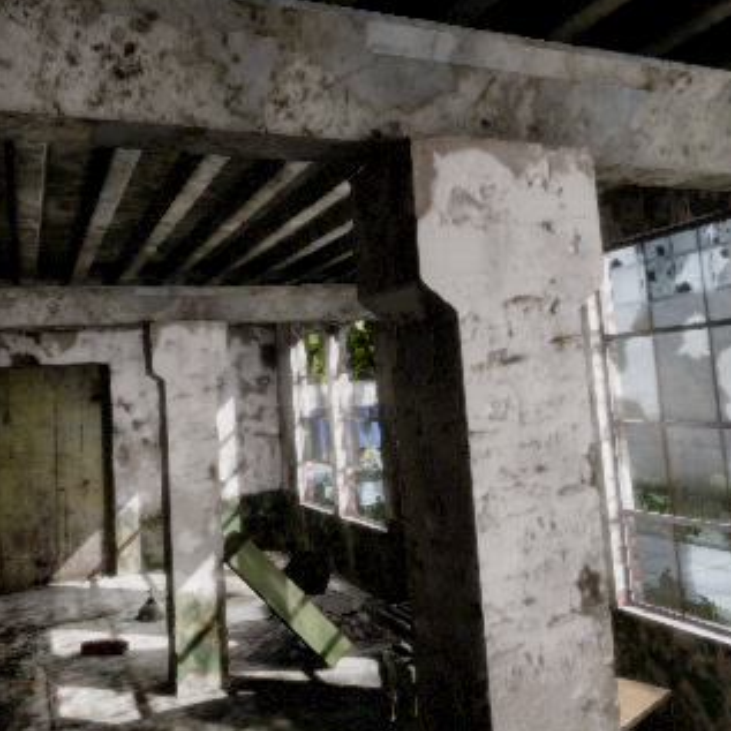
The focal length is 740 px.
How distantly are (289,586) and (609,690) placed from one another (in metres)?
5.91

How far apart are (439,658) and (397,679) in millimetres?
3416

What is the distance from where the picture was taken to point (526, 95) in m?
2.86

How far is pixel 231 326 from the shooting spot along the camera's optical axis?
48.4 ft

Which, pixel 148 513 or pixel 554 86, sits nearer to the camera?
pixel 554 86

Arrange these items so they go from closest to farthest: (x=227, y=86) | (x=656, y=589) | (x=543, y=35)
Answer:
(x=227, y=86) < (x=543, y=35) < (x=656, y=589)

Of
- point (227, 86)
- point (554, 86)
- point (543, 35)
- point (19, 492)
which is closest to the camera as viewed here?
point (227, 86)

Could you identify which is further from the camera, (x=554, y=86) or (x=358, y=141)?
(x=554, y=86)

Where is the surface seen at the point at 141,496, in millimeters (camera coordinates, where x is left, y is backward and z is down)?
(4149, -13881, 2377)

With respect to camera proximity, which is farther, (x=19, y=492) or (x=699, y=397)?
(x=699, y=397)

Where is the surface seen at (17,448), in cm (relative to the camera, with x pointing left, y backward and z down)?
(623, -1331, 143)

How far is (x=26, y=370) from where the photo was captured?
13425mm

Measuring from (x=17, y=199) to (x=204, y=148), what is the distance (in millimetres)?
3022

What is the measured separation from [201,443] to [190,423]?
262mm

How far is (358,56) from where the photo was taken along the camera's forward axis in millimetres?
2532

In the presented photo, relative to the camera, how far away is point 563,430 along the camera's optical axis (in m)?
2.77

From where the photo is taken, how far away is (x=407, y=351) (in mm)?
2974

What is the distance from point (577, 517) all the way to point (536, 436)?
1.12ft

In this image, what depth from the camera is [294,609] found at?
27.3 feet

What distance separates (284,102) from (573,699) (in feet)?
7.62

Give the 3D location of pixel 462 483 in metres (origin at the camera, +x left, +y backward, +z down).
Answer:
(-0.34, -2.65, 0.40)

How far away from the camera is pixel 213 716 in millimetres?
7451

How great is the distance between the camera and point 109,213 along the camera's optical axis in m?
5.51
